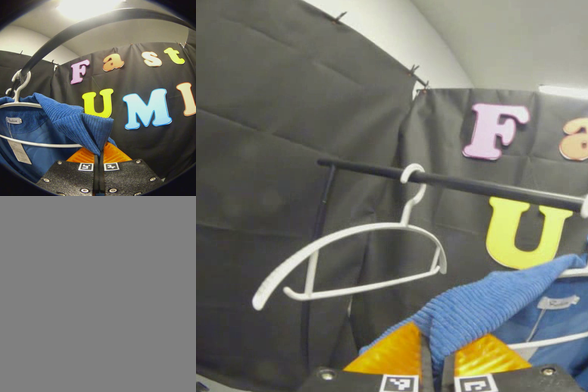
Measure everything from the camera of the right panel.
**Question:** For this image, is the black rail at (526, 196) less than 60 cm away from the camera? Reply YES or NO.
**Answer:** YES

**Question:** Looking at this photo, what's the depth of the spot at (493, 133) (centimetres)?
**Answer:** 114 cm

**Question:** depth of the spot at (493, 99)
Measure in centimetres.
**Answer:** 119 cm

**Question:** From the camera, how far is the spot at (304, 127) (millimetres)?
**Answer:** 1023 mm

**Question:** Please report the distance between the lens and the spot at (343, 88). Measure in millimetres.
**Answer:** 1152 mm

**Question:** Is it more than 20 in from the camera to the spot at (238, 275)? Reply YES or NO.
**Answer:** YES

